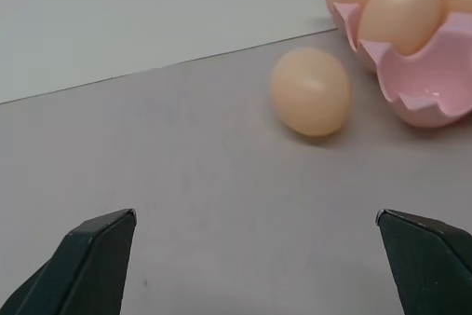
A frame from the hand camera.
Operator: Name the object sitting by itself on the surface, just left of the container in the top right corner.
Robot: a light brown egg
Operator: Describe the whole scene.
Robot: A light brown egg rests on a plain grey surface, next to a pink container with a jagged rim that holds more eggs in the top right corner. A pale white area runs along the top left. Two dark gripper fingers reach in from the bottom corners.
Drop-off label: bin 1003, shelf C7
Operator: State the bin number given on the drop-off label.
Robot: 1003
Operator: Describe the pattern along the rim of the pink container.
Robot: jagged zigzag, like cracked shell
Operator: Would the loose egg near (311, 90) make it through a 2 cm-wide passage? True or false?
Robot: false
